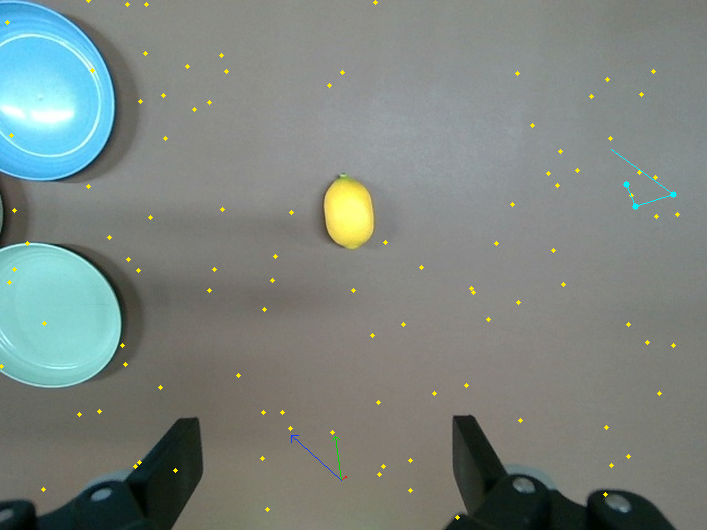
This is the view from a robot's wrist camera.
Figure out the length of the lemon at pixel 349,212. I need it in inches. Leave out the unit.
3.4
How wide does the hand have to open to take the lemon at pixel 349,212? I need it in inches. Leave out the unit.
2.4
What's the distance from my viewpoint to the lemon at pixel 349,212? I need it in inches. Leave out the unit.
19.7
